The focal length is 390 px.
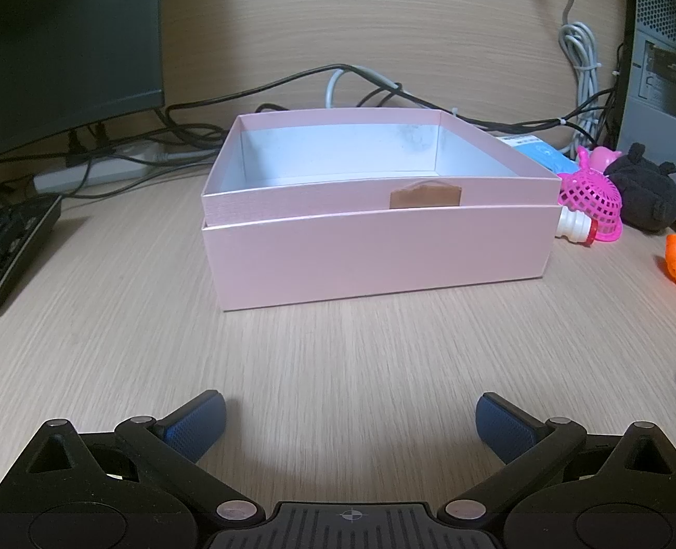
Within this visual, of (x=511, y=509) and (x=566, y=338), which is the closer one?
(x=511, y=509)

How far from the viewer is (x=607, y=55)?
14.74 inches

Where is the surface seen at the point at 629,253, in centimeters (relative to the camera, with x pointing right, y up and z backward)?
(24.1, 2.3, -25.9)

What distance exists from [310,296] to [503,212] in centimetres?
11.3

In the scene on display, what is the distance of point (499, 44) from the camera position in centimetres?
40.1

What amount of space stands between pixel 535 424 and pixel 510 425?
0.01m

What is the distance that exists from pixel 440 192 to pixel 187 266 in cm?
16.4

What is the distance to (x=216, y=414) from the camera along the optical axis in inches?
4.94

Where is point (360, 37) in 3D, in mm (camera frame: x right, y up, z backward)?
(24, 282, -401)

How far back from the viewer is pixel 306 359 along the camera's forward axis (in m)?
0.18

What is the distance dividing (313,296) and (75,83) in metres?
0.32

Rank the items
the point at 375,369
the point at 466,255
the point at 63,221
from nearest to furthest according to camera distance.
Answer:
the point at 375,369
the point at 466,255
the point at 63,221

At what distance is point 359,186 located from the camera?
0.18 metres

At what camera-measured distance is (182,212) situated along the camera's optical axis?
12.39 inches

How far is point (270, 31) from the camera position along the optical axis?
1.283ft

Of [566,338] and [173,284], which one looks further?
[173,284]

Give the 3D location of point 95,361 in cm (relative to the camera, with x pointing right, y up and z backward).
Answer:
(-12.7, -4.3, -17.2)

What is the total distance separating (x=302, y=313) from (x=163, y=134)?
1.183 ft

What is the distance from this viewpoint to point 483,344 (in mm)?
181

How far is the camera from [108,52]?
27.1cm

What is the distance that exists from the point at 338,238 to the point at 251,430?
0.321ft

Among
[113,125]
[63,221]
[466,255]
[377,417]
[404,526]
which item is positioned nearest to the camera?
[404,526]

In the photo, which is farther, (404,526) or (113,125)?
(113,125)
